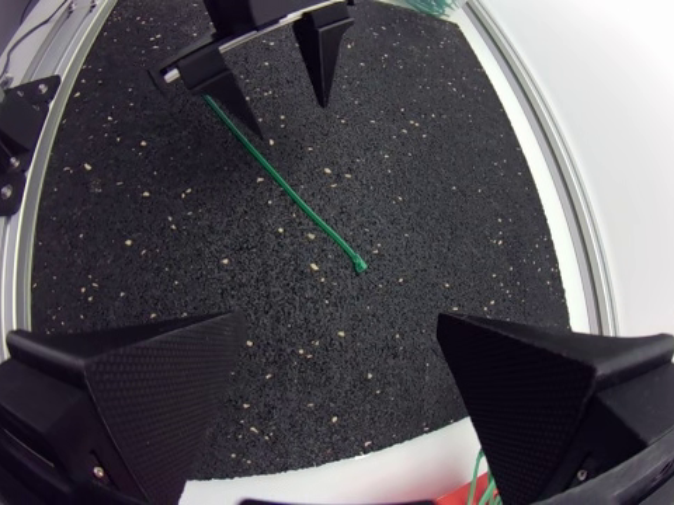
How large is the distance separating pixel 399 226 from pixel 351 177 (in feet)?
0.212

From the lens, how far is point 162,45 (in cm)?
27.3

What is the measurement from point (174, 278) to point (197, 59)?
0.160 meters

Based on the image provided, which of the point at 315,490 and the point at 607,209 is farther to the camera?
the point at 607,209

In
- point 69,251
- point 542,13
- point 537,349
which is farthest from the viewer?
point 542,13

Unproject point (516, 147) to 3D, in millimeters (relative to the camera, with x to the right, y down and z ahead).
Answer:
(258, -149, 391)

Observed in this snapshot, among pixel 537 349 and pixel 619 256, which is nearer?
pixel 537 349

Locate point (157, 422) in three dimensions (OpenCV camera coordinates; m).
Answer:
(-0.036, 0.035, 0.051)

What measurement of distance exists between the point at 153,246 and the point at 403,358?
0.229 m

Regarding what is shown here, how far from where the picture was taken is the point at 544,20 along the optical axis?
1.273 feet

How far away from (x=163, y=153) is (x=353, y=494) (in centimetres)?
35.0

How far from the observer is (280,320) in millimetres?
242

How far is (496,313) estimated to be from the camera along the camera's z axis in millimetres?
304

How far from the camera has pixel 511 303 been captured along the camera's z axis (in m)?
0.314

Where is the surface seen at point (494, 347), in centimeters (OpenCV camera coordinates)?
(3.9, 2.4, 7.0)

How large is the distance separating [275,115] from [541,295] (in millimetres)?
365

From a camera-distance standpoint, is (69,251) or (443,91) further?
(443,91)

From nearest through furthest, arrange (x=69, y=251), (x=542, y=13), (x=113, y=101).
(x=69, y=251) < (x=113, y=101) < (x=542, y=13)

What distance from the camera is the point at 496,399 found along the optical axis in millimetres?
68

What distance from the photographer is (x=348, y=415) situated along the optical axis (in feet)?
0.776

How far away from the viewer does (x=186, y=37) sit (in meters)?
0.285

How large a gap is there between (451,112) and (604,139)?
11.01 inches

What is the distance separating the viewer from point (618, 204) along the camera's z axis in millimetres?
348
